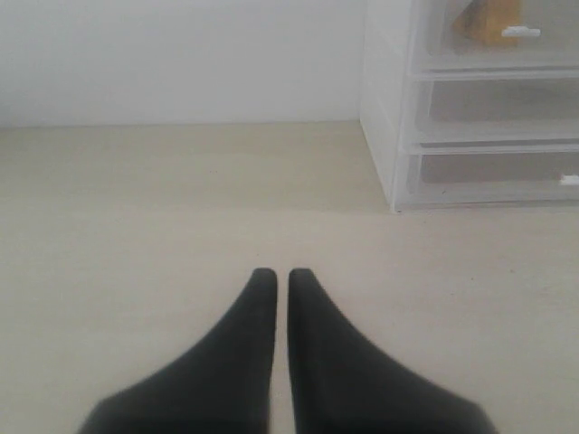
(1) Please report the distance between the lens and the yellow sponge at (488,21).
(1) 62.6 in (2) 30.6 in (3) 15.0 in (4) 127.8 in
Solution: (3)
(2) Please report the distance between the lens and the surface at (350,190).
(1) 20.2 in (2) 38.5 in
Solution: (1)
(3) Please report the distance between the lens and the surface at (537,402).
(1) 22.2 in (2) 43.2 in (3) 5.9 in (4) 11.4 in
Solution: (4)
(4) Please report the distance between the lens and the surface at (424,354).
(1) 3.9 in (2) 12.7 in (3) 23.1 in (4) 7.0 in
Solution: (2)
